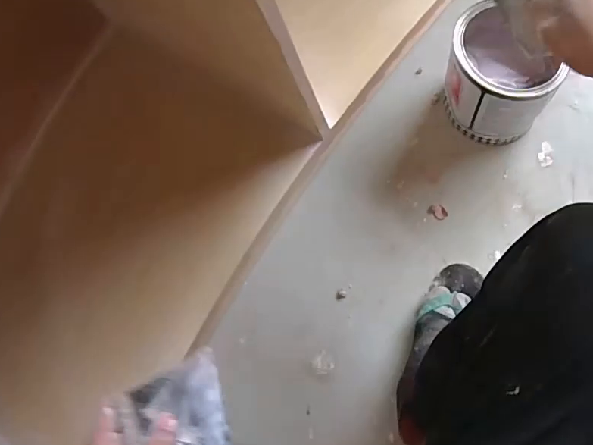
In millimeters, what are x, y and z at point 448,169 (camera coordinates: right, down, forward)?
(241, -88, 723)

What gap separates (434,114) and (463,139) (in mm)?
65

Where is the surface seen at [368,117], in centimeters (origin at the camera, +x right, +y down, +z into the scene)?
(11.5, -17.7, 76.8)

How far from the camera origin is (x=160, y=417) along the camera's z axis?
0.35m

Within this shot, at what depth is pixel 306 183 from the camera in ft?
2.51

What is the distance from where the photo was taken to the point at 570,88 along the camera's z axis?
68.0 cm

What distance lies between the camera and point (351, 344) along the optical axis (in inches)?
28.26

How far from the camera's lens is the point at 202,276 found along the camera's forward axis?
0.71 m

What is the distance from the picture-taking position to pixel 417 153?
29.04 inches

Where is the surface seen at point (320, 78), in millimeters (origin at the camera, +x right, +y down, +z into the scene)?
(69, -524, 1663)

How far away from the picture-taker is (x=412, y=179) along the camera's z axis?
28.98 inches

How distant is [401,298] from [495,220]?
0.20 metres

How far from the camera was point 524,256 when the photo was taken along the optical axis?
350 mm

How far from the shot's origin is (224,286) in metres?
0.70
